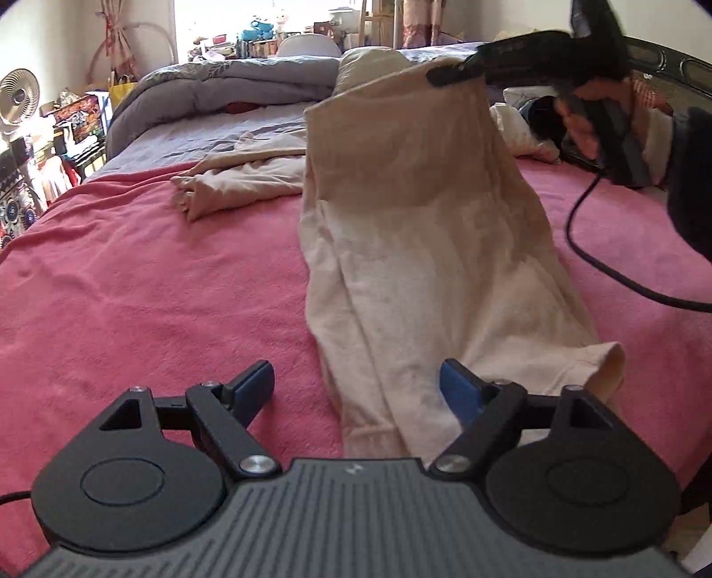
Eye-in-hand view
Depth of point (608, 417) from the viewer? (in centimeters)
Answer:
6.7cm.
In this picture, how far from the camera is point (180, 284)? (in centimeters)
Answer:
23.0cm.
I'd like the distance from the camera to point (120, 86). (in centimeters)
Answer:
141.4cm.
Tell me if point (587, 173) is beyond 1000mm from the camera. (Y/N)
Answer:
N.
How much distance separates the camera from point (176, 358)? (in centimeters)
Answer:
17.2cm.
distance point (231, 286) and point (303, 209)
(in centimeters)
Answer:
11.2cm.
